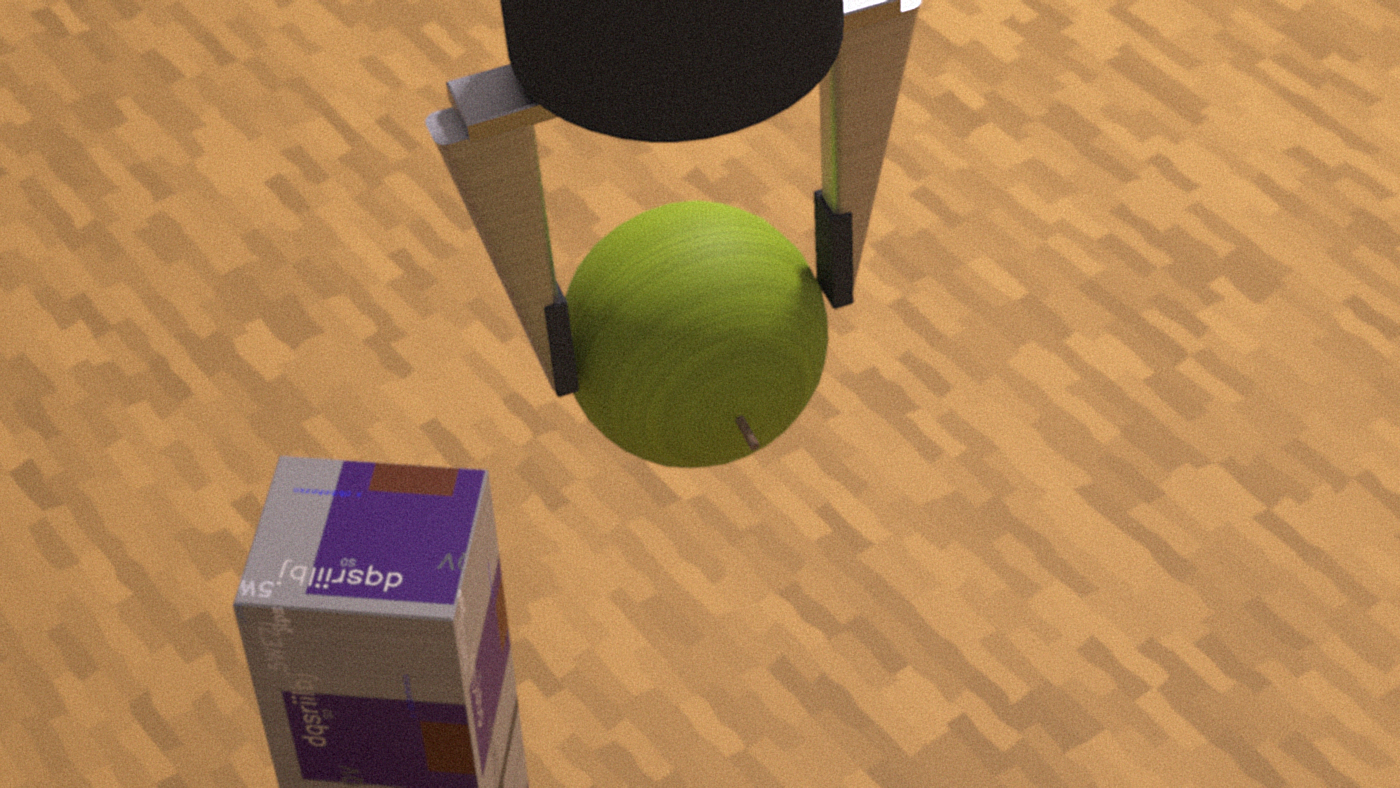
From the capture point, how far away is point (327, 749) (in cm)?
82.5

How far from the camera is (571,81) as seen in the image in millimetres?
526

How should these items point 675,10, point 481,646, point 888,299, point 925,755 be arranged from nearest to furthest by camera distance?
1. point 675,10
2. point 481,646
3. point 925,755
4. point 888,299

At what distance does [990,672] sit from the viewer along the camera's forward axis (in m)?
0.985

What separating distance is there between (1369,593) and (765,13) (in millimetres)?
584

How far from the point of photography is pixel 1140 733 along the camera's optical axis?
0.963m

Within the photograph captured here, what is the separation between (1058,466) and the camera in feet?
3.483

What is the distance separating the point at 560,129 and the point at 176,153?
0.628ft

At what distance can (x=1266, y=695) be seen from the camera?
38.34 inches

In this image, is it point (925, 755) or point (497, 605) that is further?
point (925, 755)

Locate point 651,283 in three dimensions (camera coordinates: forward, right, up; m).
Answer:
(0.604, -0.012, 0.027)

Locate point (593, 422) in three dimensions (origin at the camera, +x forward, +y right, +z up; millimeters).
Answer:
(630, -27, -7)

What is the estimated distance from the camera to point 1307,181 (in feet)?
3.894

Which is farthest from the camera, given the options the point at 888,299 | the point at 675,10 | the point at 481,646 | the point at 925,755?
the point at 888,299

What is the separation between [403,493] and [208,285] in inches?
15.14

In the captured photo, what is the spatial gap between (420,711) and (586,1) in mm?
357

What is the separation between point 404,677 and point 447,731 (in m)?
0.030

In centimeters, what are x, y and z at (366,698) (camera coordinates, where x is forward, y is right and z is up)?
(80.2, -10.9, -9.9)

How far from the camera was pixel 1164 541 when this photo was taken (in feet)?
3.382

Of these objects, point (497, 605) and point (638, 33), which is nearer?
point (638, 33)

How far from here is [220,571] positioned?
40.62 inches

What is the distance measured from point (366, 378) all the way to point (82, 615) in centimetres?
17.1
